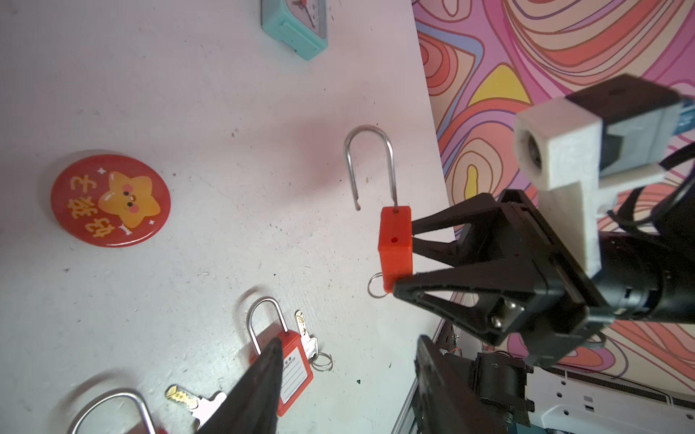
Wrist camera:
(1) If the red badge slid into the teal clock, which way would the teal clock get knocked from the camera's view, right or left?
A. left
B. right
Solution: B
(2) Starting at the middle of the photo, does the path to the red badge head away from or towards the left border?
A. towards
B. away from
Solution: A
(3) Would the red padlock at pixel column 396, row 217 have a smaller row number than the teal clock in an image array where row 0 is the top?
A. yes
B. no
Solution: B
(4) Would a leftward sideways sweep of the gripper, in the camera's view, be the direction that could clip the teal clock?
A. no
B. yes
Solution: B
